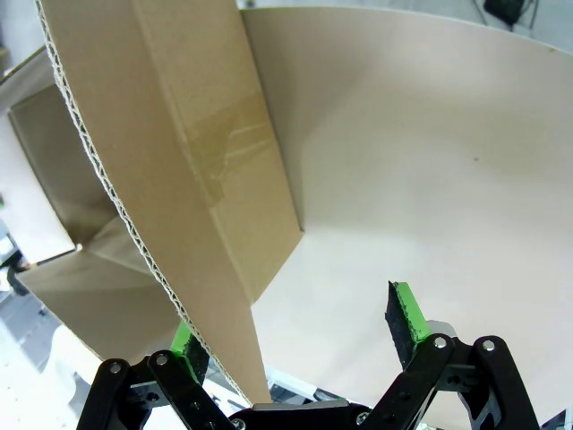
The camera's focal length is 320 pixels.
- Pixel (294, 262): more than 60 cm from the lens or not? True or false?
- False.
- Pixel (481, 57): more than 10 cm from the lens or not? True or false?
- True.
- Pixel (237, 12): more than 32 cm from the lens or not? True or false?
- False.
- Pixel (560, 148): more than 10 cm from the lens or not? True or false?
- True.
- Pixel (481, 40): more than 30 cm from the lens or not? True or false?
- False.
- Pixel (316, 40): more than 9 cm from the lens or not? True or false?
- True.
